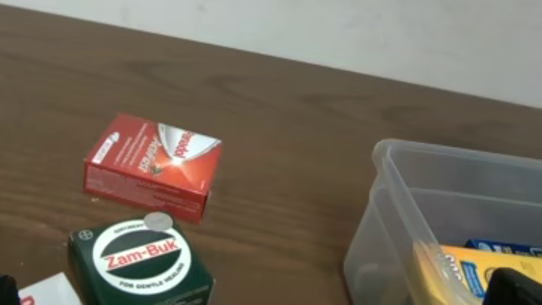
From where the camera is, is point (122, 6) the more distant one compared to point (359, 175)?
A: Yes
B: No
A
Verify: point (466, 221) has smaller depth from the camera than point (271, 72).
A: No
B: Yes
B
I wonder if point (442, 78) is further away from the camera than point (439, 166).
A: Yes
B: No
A
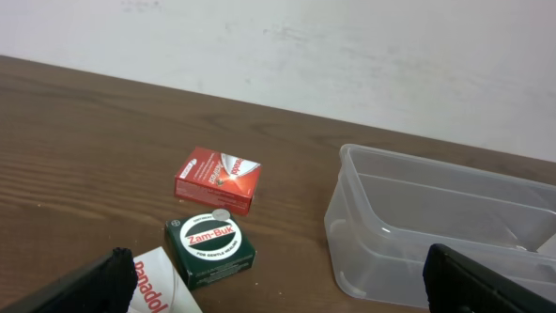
From where the camera is, is point (27, 204) the more distant one compared to point (517, 106)?
A: No
B: Yes
A
Verify: point (363, 301) has smaller depth from the camera than point (378, 44).
A: No
B: Yes
B
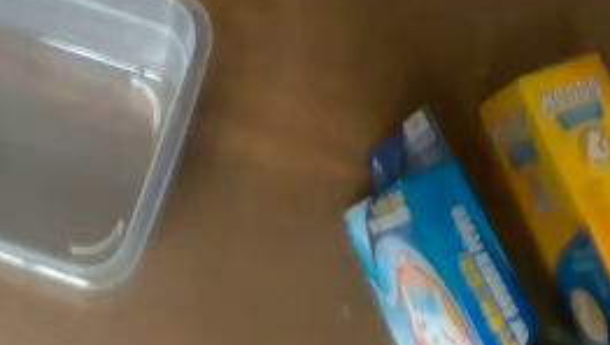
From where the camera is, is point (84, 129) the more distant one compared to point (180, 15)?
A: Yes
B: No
A
